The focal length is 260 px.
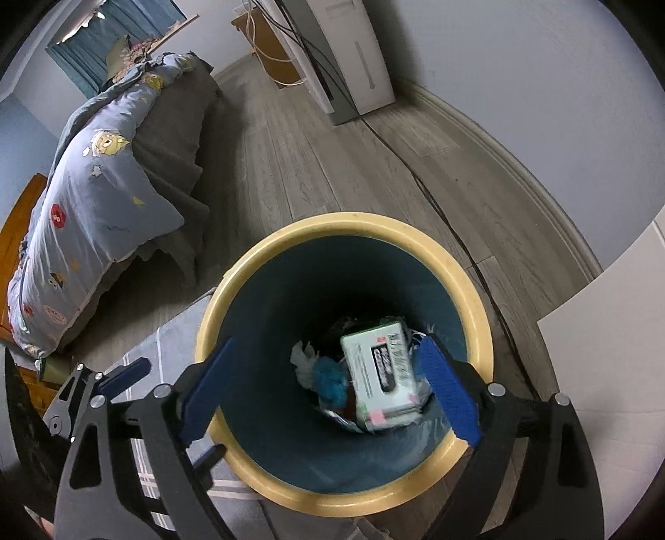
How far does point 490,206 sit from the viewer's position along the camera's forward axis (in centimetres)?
44.4

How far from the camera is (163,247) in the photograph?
60.0 cm

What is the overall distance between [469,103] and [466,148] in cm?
12.4

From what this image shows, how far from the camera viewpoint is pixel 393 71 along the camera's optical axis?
25.54 inches

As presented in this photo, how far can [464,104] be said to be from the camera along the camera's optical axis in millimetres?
440

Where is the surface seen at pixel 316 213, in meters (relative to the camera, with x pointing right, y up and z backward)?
(-0.031, 0.140, -0.602)

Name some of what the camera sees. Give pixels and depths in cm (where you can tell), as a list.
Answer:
- blue patterned quilt [96, 200]
- cable [437, 208]
- white tower appliance [353, 54]: 52.7 cm
- pale green medicine box [380, 374]: 29.8 cm

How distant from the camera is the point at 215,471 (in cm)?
19.6

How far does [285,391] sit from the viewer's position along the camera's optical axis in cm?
31.6

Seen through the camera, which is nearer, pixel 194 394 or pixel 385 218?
pixel 194 394

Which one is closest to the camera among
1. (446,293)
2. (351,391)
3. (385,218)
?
(446,293)

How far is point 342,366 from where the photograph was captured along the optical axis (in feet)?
1.121

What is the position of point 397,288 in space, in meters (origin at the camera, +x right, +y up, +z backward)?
(0.080, -0.019, -0.290)

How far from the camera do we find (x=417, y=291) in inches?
9.92

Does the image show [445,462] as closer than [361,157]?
Yes

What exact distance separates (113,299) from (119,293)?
7.6 cm

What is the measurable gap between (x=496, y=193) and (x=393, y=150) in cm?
29.0

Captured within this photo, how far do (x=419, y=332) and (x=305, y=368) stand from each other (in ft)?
0.564
